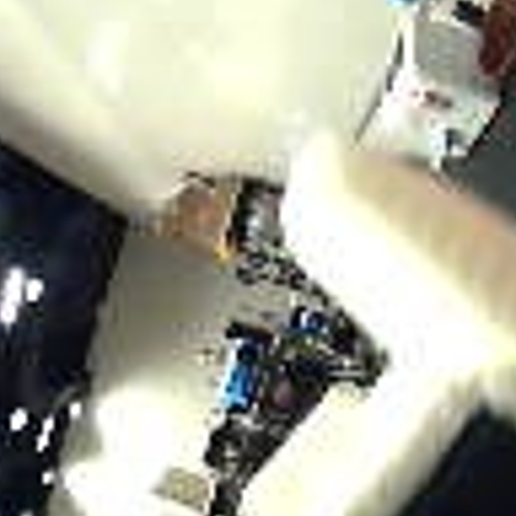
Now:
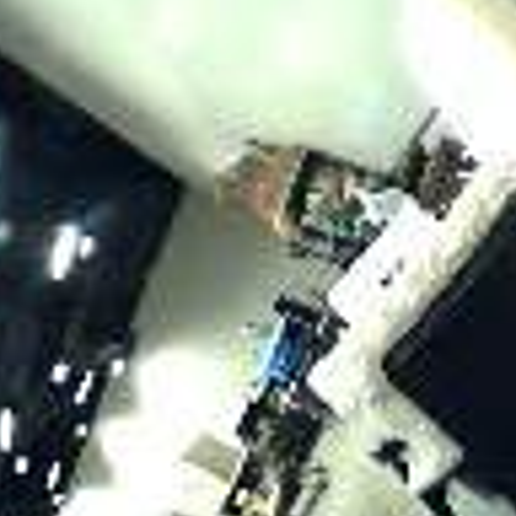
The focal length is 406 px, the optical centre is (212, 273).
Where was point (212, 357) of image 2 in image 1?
[170, 390]
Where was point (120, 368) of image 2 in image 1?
[78, 410]
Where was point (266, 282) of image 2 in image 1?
[216, 309]
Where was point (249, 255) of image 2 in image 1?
[197, 284]
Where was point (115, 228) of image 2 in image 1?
[62, 269]
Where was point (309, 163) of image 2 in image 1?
[247, 191]
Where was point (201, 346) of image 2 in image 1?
[158, 380]
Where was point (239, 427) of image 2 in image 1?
[205, 455]
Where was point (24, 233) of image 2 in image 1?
out of view
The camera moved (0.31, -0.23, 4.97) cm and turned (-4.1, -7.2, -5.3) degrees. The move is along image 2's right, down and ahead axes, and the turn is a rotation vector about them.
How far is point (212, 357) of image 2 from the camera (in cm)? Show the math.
In image 1: (170, 390)
Lens distortion: small
Without the rotation = (170, 390) rotated by (4.1, 7.2, 5.3) degrees = (212, 357)
Disparity in x = 212 - 212 = 0 px, too small to triangulate
Depth by eye: about 650.4 cm
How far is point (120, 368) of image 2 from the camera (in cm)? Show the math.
In image 1: (78, 410)
Lens distortion: too large to triangulate
Depth by eye: about 697.6 cm
